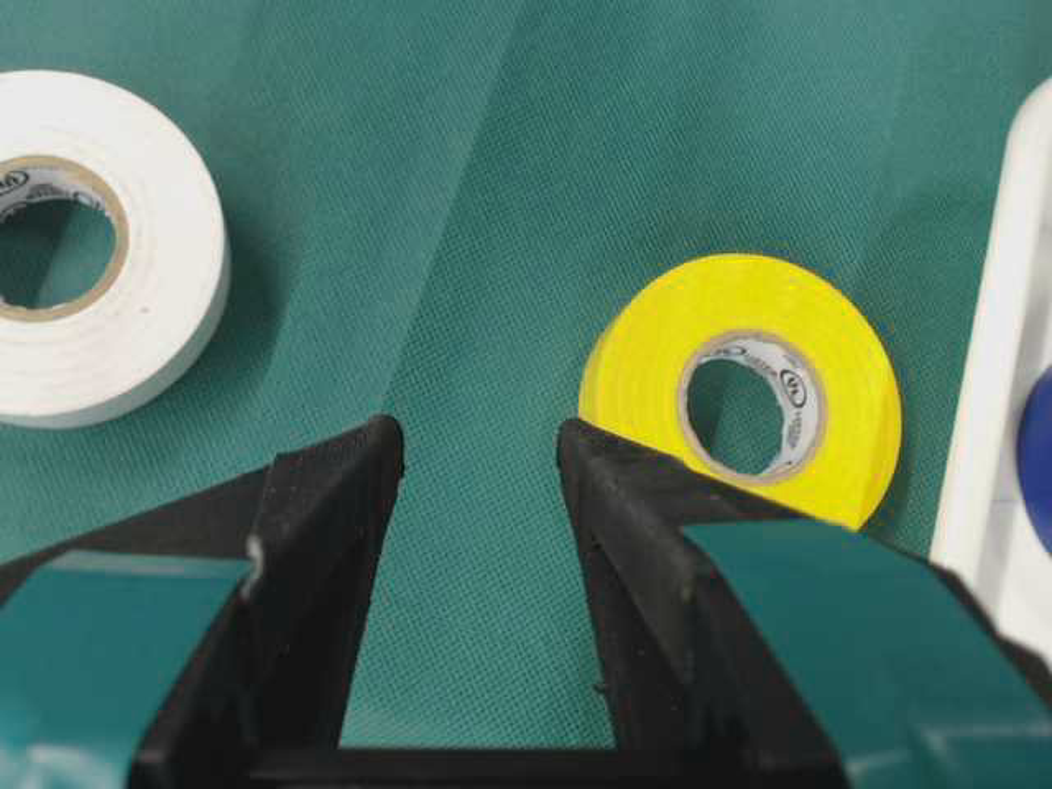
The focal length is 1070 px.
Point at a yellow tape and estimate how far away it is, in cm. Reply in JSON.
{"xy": [753, 311], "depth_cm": 25.1}
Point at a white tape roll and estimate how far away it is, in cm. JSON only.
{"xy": [86, 360], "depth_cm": 22.1}
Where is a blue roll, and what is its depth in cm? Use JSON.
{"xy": [1036, 426], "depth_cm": 26.6}
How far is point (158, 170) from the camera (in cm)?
23.1
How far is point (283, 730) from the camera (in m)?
0.11
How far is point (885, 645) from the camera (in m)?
0.08
